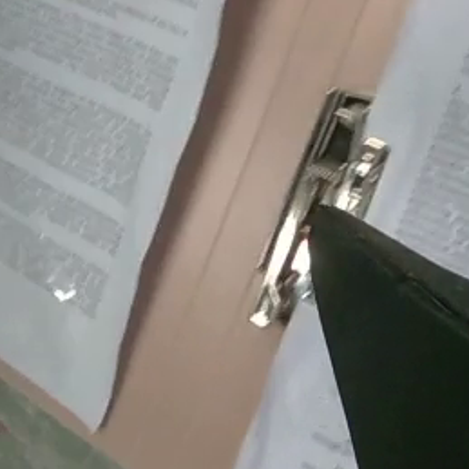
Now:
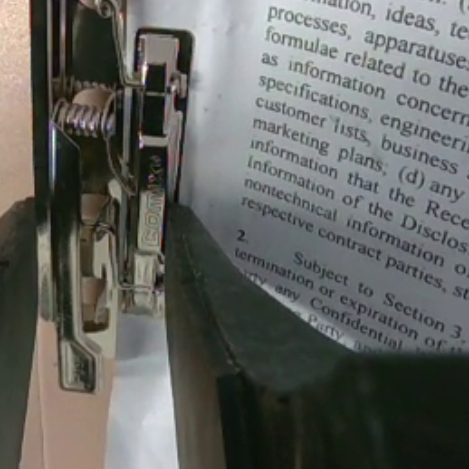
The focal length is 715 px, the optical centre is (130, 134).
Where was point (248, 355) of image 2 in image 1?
on the gripper
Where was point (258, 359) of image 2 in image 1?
on the gripper
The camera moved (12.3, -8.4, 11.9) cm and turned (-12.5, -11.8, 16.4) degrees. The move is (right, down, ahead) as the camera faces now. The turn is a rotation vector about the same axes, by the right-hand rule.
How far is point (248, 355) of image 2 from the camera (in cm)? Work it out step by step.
Same point in image 1: it moves with the camera, so can't triangulate
Estimated depth ≈ 7.3 cm
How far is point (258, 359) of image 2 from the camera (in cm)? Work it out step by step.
Same point in image 1: it moves with the camera, so can't triangulate
Estimated depth ≈ 7.2 cm
